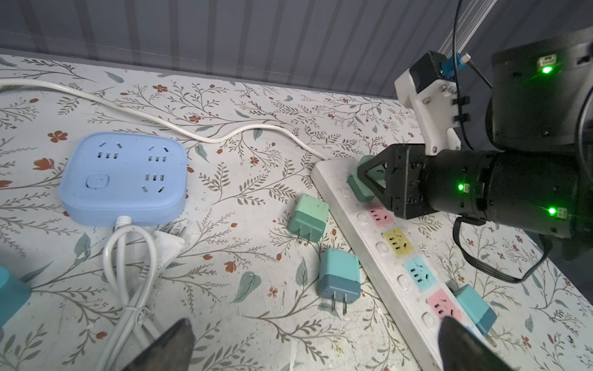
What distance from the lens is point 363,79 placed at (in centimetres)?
64.1

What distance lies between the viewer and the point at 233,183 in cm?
32.6

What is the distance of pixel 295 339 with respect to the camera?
0.23 m

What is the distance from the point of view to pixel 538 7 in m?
0.49

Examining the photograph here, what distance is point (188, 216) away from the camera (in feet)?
0.92

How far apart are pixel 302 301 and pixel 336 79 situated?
51.3 centimetres

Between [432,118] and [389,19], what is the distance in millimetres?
424

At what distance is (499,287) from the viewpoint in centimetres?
35.1

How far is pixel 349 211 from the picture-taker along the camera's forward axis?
0.31 meters

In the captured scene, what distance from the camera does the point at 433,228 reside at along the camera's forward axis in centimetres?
39.0

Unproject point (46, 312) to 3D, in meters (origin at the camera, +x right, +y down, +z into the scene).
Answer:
(-0.185, 0.089, 0.198)

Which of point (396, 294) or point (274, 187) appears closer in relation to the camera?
point (396, 294)

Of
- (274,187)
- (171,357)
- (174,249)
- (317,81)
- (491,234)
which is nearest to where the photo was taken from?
(171,357)

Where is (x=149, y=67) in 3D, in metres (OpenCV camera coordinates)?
(-0.250, -0.190, 0.451)

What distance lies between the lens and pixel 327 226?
32.7 cm

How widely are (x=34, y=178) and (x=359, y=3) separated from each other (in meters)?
0.56

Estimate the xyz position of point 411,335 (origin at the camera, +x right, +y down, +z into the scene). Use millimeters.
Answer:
(121, 146, 247)

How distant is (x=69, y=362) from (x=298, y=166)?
294mm

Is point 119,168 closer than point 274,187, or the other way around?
point 119,168

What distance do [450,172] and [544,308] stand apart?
346 millimetres

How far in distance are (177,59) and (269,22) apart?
0.585ft

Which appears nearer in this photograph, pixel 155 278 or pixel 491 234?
pixel 155 278

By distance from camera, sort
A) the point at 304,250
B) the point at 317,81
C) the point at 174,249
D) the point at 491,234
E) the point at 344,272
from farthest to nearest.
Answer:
1. the point at 317,81
2. the point at 491,234
3. the point at 304,250
4. the point at 344,272
5. the point at 174,249
